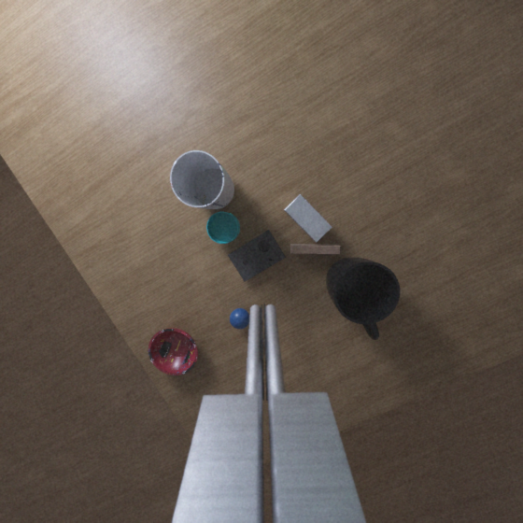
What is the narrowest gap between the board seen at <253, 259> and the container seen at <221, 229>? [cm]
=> 1.5 centimetres.
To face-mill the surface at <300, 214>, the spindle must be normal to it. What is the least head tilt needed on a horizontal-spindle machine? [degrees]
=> 90°.
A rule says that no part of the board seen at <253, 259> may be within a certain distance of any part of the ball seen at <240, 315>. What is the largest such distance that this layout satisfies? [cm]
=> 4.5 centimetres.
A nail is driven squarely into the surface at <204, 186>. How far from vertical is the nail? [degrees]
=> 0°.
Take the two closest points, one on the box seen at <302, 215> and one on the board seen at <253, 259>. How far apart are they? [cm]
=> 3.8 centimetres.
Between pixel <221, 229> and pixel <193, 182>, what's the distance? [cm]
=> 8.4 centimetres.
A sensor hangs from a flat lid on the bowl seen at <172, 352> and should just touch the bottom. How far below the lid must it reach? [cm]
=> 2.4 centimetres.
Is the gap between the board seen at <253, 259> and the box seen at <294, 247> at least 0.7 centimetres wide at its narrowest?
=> Yes.
